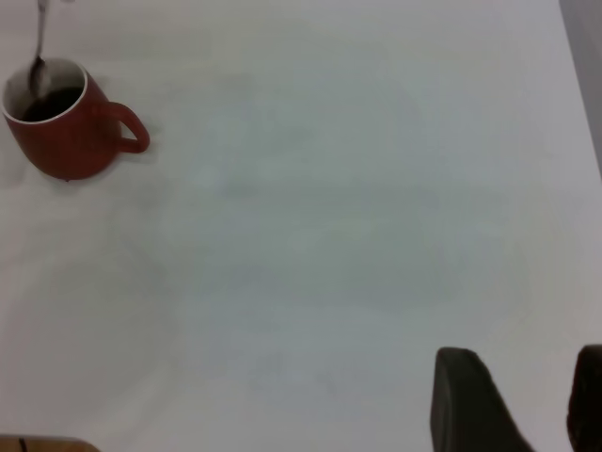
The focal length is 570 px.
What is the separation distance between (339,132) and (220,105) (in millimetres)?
130

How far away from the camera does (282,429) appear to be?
0.448m

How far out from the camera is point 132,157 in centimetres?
57.9

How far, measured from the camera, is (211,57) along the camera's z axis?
0.642m

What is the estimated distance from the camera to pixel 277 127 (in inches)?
23.36

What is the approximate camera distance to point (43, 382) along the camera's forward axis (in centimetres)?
47.1

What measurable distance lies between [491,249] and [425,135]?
138 mm

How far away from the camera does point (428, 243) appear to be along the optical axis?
0.525 metres

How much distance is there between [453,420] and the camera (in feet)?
0.308

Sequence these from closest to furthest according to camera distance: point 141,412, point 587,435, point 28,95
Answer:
point 587,435 → point 141,412 → point 28,95

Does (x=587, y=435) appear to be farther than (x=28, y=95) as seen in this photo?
No

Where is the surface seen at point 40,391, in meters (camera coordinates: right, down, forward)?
(-0.206, 0.130, 0.468)

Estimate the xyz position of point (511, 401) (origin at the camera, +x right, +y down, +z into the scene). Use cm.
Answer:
(17.0, 13.5, 45.5)

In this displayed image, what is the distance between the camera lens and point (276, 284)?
50.9cm

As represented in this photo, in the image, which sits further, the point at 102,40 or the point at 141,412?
the point at 102,40

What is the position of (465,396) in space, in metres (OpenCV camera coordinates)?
(0.029, 0.029, 0.100)

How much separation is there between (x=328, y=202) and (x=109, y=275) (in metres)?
0.213

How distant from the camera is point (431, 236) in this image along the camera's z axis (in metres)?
0.529

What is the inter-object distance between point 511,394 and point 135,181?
38.9cm

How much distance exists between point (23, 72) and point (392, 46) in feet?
1.252

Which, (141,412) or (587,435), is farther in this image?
(141,412)

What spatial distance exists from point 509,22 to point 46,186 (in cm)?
53.4

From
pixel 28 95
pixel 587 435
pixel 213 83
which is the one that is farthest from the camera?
pixel 213 83
